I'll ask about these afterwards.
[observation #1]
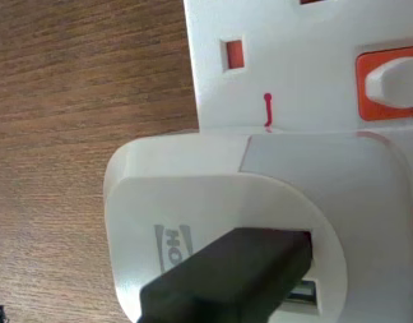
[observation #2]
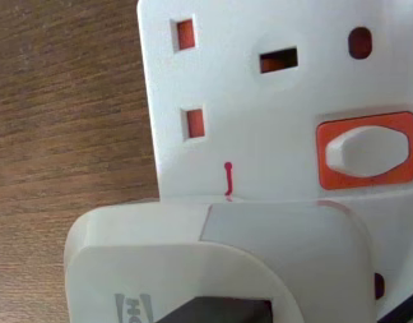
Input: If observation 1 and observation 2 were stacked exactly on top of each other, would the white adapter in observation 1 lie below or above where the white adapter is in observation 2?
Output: above
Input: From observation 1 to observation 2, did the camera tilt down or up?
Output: up
